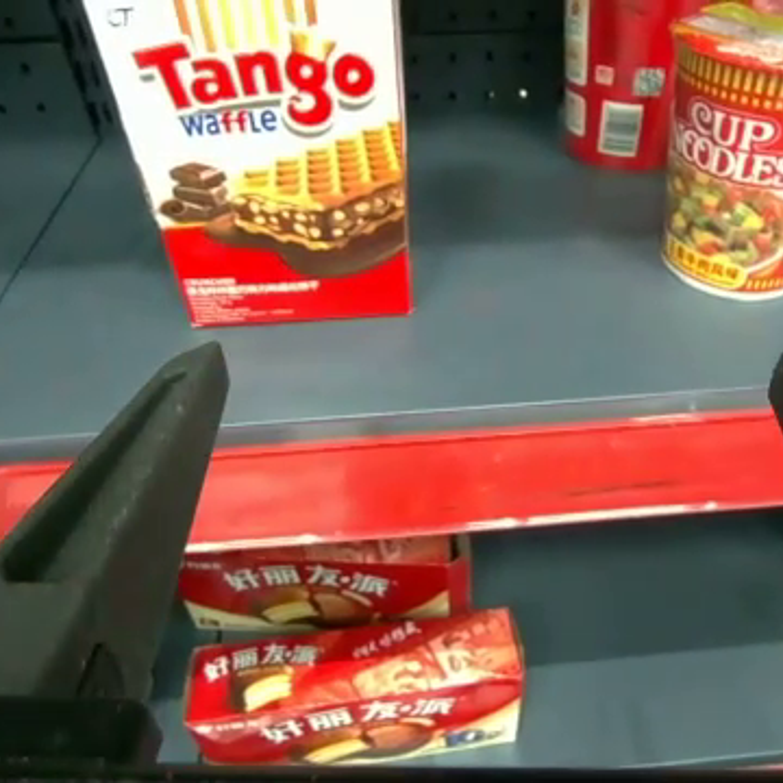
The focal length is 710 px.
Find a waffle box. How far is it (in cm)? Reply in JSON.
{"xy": [255, 85], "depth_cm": 24.9}
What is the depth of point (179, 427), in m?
0.104
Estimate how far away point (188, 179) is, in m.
0.266
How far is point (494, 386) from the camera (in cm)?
27.9
